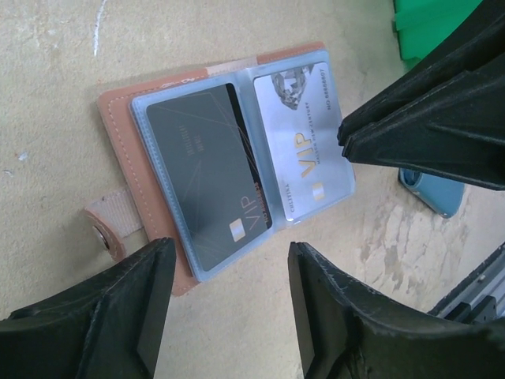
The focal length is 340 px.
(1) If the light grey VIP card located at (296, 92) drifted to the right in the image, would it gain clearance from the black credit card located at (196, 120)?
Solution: Yes.
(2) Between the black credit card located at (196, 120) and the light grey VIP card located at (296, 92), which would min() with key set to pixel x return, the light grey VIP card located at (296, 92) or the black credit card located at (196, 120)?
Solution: The black credit card.
